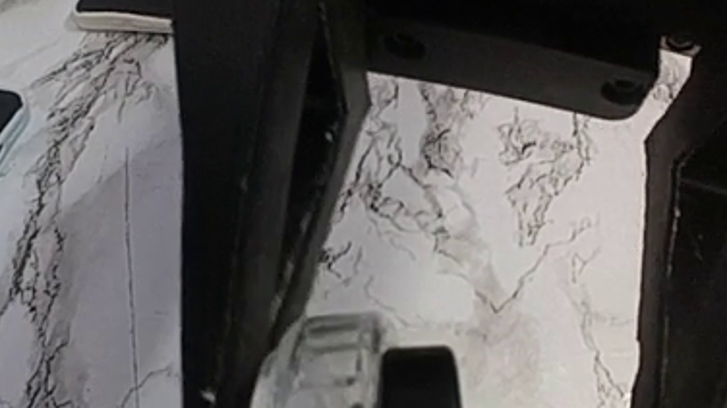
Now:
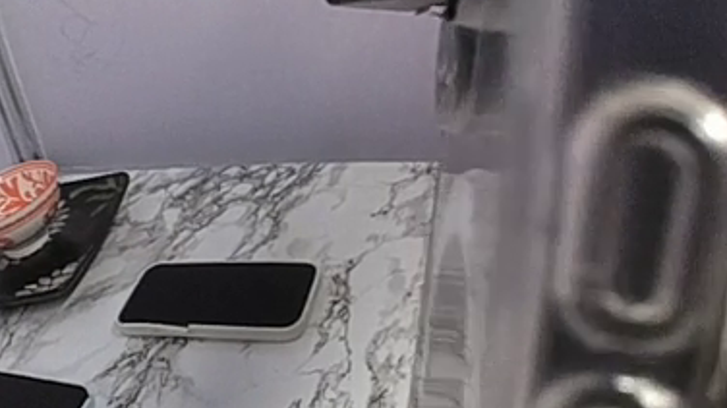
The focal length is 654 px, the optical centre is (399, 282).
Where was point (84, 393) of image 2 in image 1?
[16, 102]
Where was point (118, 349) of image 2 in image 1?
[71, 46]
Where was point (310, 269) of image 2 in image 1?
out of view
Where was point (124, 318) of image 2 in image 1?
[84, 6]
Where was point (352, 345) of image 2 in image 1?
hidden
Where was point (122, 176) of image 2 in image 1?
out of view
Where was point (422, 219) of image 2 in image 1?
out of view
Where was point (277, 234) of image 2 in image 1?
out of view
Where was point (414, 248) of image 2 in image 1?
out of view
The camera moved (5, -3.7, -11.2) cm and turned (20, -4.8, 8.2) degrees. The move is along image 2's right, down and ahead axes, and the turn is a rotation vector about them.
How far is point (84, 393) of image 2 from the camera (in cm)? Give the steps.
Same point in image 1: (16, 102)
Lens distortion: too large to triangulate
Depth ≈ 39.9 cm
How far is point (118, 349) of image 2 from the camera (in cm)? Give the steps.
Same point in image 1: (71, 46)
Lens distortion: too large to triangulate
Depth ≈ 44.8 cm
